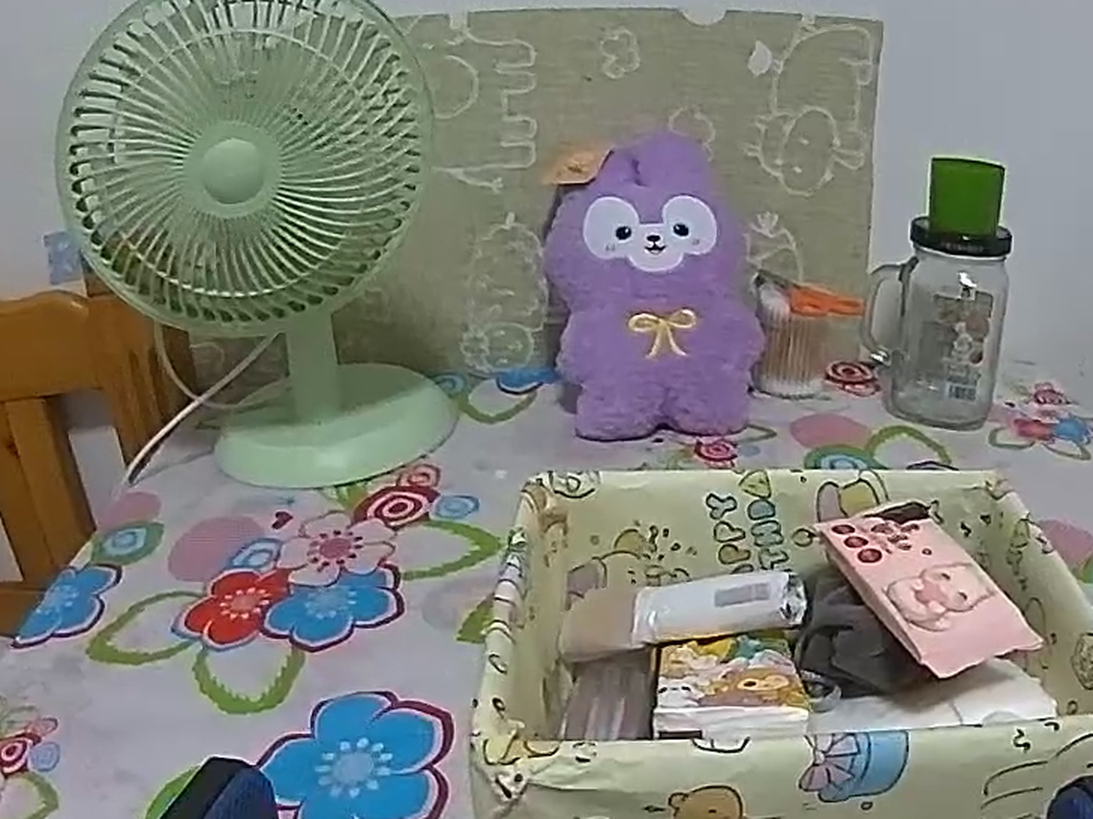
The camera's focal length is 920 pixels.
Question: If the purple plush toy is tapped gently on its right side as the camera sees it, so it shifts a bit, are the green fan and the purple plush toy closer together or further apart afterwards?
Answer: closer together

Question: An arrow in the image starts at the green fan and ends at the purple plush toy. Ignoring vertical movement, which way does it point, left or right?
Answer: right

